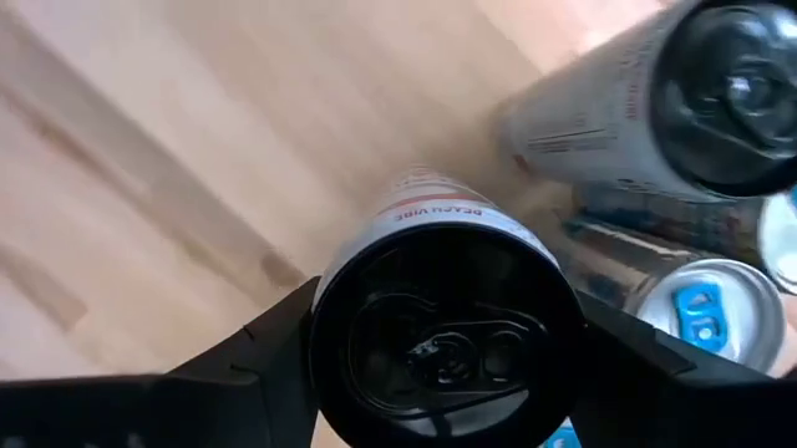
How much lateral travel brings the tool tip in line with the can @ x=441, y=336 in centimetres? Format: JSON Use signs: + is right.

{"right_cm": -0.4}

